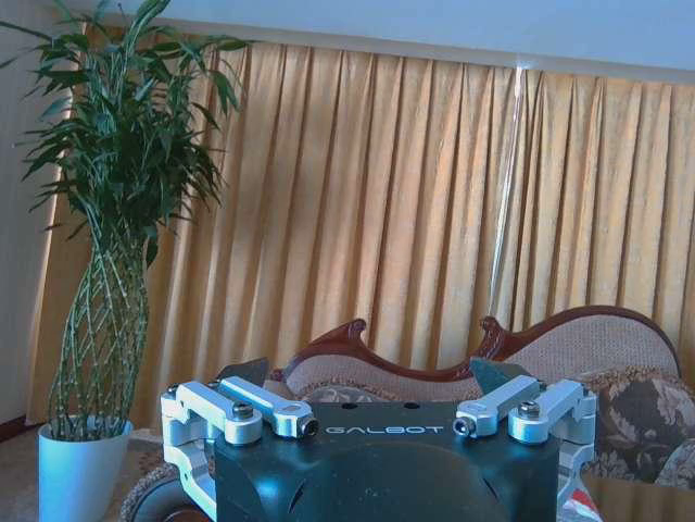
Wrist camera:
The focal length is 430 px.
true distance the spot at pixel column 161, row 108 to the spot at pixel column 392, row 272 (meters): 1.42
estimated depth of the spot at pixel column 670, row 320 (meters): 2.32
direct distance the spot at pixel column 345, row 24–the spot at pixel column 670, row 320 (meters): 2.32
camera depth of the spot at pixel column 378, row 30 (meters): 2.07
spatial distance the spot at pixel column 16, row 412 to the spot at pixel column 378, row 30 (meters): 2.76
